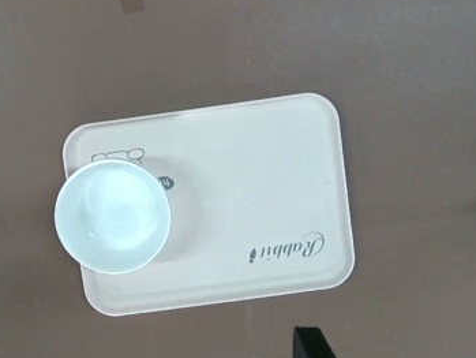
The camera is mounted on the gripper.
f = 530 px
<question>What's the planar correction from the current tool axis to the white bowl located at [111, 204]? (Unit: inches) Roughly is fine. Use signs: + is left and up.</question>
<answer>2, -2</answer>
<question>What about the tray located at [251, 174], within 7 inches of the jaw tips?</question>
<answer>no</answer>
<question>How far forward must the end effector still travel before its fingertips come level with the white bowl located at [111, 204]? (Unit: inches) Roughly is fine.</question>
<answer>16</answer>
